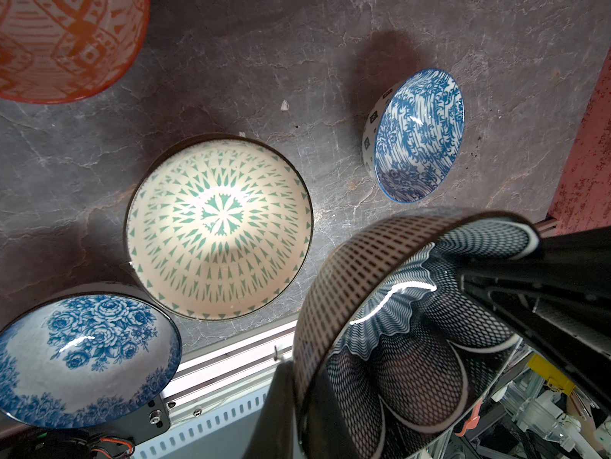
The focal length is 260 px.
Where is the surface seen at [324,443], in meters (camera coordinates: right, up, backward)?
(0.004, -0.047, -0.061)

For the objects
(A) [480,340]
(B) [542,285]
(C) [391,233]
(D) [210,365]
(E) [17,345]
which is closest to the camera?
(C) [391,233]

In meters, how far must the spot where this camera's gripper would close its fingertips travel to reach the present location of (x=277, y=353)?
0.277

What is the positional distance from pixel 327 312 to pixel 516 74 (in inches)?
18.43

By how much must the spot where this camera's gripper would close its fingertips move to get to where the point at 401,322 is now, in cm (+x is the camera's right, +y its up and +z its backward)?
(5.7, 0.0, -5.2)

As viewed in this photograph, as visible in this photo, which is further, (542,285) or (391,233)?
(542,285)

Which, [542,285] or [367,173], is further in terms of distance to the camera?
[367,173]

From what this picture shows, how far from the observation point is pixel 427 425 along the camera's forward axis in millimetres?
126

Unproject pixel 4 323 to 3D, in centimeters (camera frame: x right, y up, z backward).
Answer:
(-24.1, -7.1, -20.1)

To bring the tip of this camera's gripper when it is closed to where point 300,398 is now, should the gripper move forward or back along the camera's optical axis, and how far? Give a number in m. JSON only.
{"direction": "back", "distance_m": 0.023}

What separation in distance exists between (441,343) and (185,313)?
153 millimetres

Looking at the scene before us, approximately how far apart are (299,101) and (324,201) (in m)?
0.102

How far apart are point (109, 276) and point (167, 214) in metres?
0.100

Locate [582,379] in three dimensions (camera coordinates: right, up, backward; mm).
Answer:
(105, -53, -100)

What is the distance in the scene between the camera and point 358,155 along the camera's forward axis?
11.64 inches

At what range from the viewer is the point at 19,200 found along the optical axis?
0.589 feet

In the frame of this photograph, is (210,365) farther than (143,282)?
Yes

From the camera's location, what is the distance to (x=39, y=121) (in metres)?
0.171

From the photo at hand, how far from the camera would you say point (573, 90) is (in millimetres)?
444

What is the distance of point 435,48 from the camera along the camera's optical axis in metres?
0.291

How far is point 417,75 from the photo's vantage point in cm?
22.8

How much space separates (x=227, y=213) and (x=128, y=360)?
16.5 centimetres

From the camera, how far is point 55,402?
0.646 ft

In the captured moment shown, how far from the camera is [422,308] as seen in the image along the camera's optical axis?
0.147m

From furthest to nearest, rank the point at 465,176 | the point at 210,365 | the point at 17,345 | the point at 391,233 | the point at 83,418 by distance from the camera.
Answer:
the point at 465,176 → the point at 210,365 → the point at 83,418 → the point at 17,345 → the point at 391,233

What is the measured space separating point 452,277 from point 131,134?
237 millimetres

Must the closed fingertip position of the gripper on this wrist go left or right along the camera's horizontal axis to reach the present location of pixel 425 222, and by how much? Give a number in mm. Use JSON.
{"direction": "right", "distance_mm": 37}
